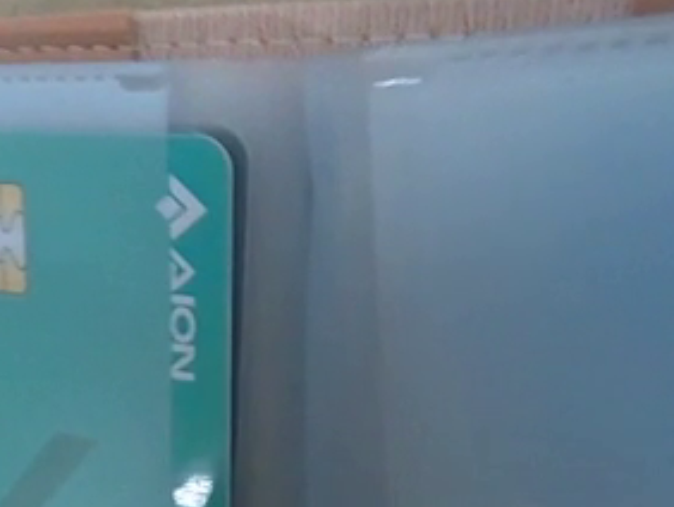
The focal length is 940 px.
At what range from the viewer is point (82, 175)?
87mm

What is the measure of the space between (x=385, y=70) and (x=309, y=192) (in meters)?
0.013

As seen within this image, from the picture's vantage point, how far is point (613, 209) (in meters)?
0.081

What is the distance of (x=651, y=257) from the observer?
3.15 inches

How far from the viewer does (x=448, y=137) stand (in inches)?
3.34

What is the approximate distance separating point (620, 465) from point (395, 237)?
0.090 feet

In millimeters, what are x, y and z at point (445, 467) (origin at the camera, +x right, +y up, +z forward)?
(10, -20, 88)

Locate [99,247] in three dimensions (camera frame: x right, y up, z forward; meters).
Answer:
(-0.023, 0.001, 0.088)

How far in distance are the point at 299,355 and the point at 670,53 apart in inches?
1.59

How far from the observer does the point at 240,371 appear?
3.59 inches

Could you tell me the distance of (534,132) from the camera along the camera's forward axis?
0.270 feet

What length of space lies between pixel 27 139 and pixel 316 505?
46 mm

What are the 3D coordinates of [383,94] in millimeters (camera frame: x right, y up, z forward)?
(4, 14, 87)

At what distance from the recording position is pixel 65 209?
0.088m

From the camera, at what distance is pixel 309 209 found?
9.0 centimetres

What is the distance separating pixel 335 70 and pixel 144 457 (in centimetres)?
4.1

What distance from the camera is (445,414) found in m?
0.088
